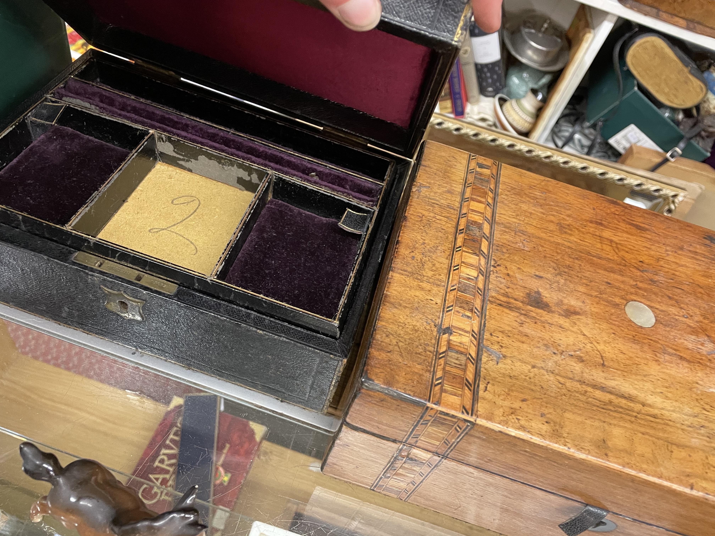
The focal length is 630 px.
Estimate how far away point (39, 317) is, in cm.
50.1
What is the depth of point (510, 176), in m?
0.49
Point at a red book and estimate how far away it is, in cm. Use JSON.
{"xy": [225, 461], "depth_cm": 45.0}
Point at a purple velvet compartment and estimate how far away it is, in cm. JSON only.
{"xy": [218, 139], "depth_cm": 53.7}
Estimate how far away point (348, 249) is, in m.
0.52
